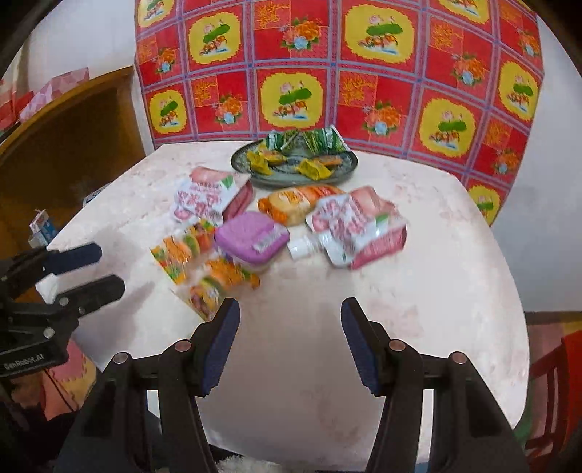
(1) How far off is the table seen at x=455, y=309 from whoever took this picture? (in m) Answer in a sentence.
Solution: The range from the camera to the table seen at x=455, y=309 is 0.137 metres.
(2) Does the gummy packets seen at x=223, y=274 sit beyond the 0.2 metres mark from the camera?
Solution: no
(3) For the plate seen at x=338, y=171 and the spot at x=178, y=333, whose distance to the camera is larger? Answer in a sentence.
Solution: Comparing the spot at x=178, y=333 and the plate seen at x=338, y=171, the more distant object is the plate seen at x=338, y=171.
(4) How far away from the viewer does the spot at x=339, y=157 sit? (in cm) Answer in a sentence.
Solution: Relative to the camera, the spot at x=339, y=157 sits at a depth of 28.5 centimetres.
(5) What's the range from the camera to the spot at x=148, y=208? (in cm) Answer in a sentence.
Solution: The distance between the lens and the spot at x=148, y=208 is 24.1 centimetres.
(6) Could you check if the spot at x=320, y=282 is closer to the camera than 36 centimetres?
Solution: yes
